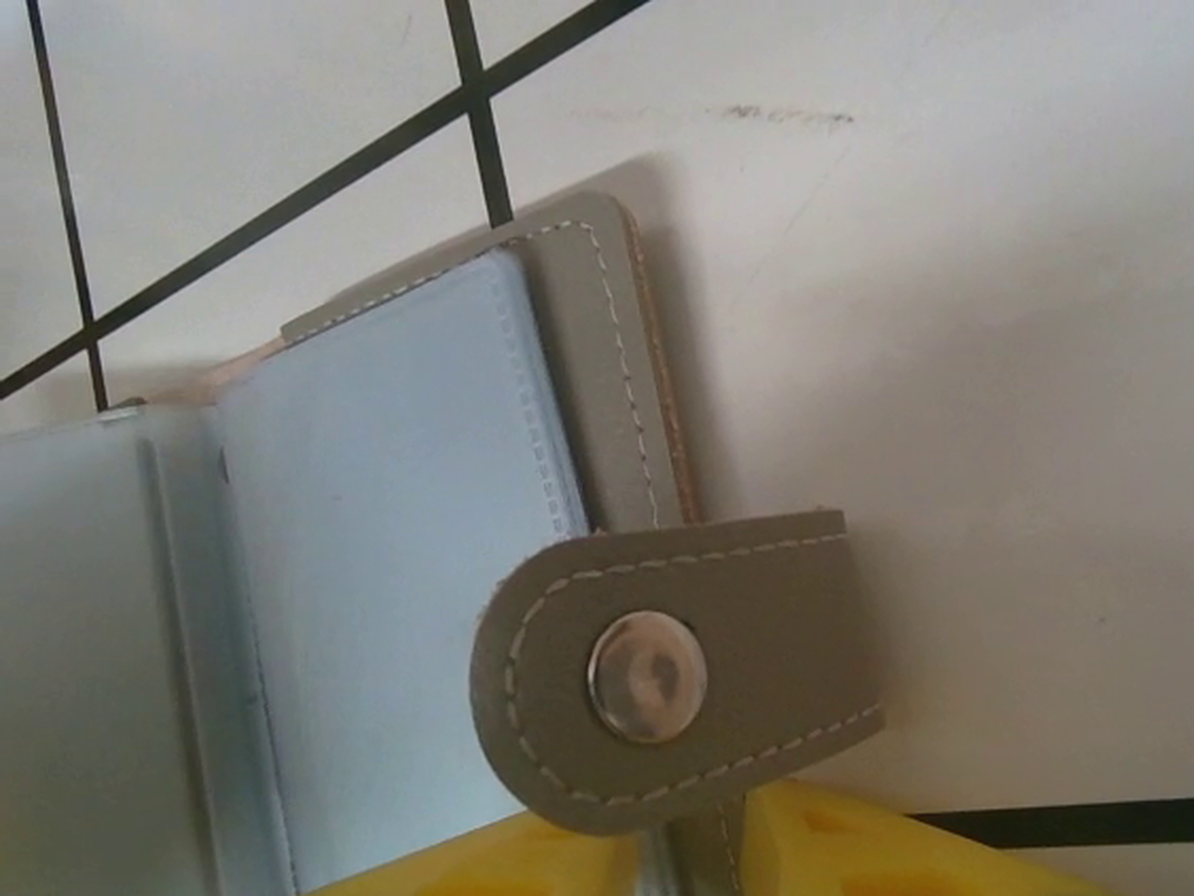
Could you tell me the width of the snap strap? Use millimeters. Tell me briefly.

About 21 millimetres across.

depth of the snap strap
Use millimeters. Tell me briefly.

60 millimetres or so.

